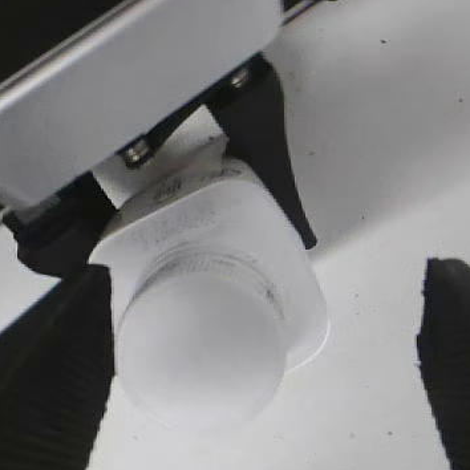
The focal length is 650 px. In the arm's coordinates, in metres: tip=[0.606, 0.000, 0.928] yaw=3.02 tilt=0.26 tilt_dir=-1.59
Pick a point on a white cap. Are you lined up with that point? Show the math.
White cap: pixel (201, 349)
Spot straight below the gripper: (272, 242)
Gap right in the picture ~ -0.016 m
Gap up in the picture ~ -0.018 m
Picture right, in the arm's axes = (cos(yaw), sin(yaw)) = (cos(3.02), sin(3.02)) = (-0.993, 0.121)
Picture up, in the arm's axes = (-sin(yaw), cos(yaw)) = (-0.121, -0.993)
Move = gap right * picture right + gap up * picture up = -0.016 * (-0.993, 0.121) + (-0.018) * (-0.121, -0.993) = (0.018, 0.016) m
New position = tip + move = (0.606, 0.000) + (0.018, 0.016) = (0.624, 0.016) m
Length of the move = sqrt(0.018**2 + 0.016**2) = 0.024 m
Lined up (within 0.02 m)? 0.024 >= 0.02, so no
